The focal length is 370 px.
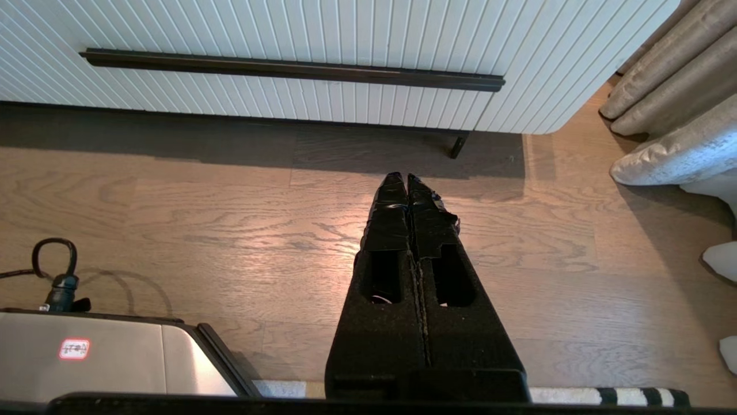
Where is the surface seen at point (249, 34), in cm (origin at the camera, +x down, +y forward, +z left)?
(-22.9, 47.6, 16.0)

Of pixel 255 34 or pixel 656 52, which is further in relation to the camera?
pixel 656 52

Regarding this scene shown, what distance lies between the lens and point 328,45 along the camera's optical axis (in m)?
0.49

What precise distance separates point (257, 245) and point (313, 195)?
0.15 meters

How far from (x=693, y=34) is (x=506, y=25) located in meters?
0.41

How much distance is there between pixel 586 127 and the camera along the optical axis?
2.669ft

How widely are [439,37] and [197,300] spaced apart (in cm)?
59.3

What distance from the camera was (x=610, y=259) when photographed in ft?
2.35

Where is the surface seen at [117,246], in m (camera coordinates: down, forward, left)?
(0.068, 0.700, 0.488)

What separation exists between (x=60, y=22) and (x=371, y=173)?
0.52 m

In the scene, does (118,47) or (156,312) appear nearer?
(118,47)

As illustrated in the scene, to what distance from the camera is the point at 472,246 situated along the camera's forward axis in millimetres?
716

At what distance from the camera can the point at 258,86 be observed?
1.894 feet

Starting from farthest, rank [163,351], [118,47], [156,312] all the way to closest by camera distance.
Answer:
[156,312] > [118,47] > [163,351]

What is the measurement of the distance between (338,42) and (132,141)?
21.64 inches

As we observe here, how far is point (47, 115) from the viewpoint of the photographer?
78.4 cm

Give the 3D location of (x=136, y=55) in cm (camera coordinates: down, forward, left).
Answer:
(-21.5, 50.8, 32.8)

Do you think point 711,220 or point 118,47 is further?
point 711,220

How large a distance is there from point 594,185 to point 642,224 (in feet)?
0.38

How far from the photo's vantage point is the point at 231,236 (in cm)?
71.3

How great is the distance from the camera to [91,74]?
1.861 feet

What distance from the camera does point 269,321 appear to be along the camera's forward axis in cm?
66.5

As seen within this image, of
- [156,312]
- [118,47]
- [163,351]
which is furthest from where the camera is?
[156,312]
